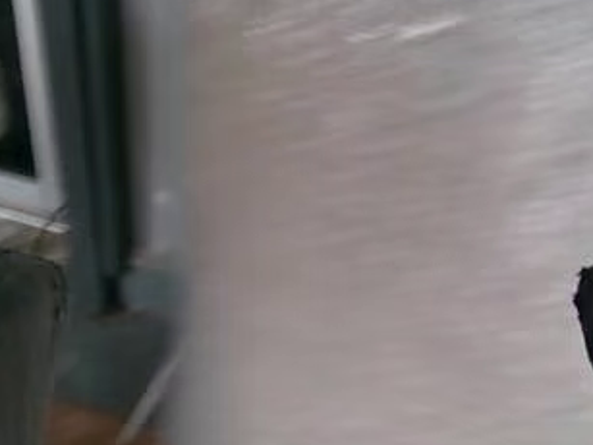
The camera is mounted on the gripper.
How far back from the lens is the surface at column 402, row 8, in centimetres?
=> Around 17.8 cm.
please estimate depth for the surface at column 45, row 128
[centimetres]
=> Around 103.2 cm.
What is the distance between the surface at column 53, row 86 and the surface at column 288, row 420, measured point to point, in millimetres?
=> Around 754 mm.
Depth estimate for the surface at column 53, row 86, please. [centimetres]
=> Around 91.1 cm.
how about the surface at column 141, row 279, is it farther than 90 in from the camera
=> No.
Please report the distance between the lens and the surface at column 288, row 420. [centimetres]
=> Around 24.9 cm.
